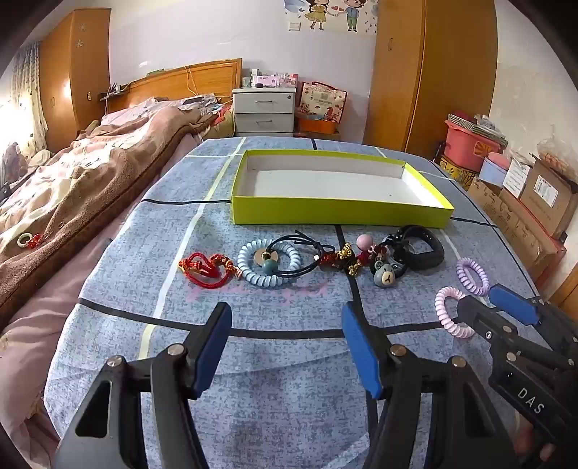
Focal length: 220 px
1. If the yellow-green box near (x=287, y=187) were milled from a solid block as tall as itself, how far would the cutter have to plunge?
3.1 cm
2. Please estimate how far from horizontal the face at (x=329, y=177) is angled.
1 deg
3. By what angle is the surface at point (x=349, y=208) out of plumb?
1 deg
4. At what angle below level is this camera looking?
40 deg
